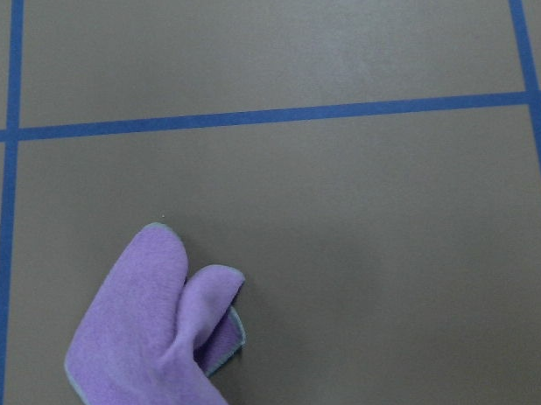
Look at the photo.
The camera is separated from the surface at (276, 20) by 316mm.
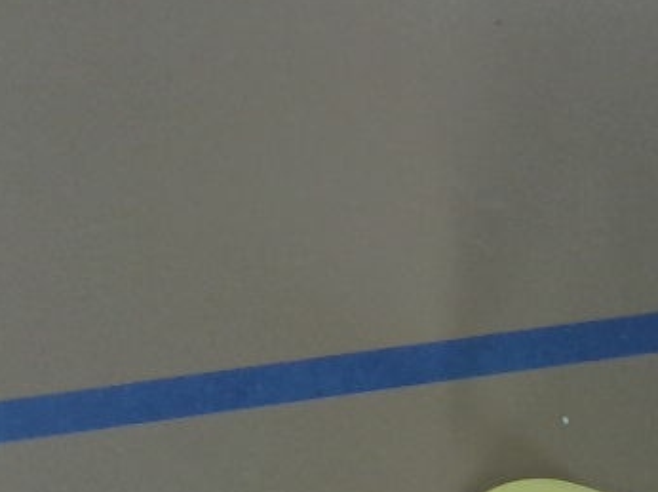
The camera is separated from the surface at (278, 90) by 214mm.
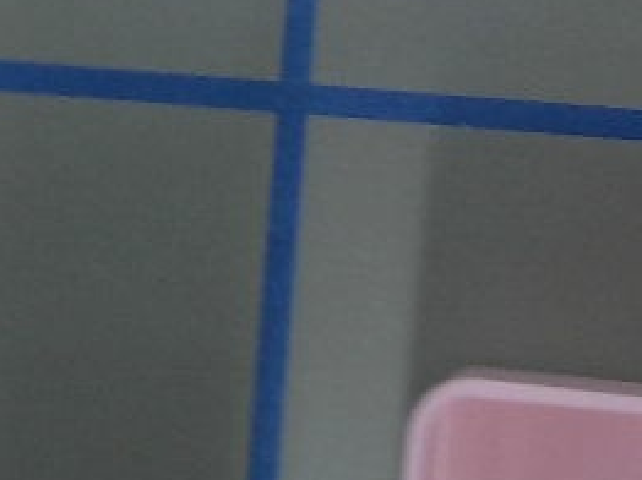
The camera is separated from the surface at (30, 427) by 388mm.
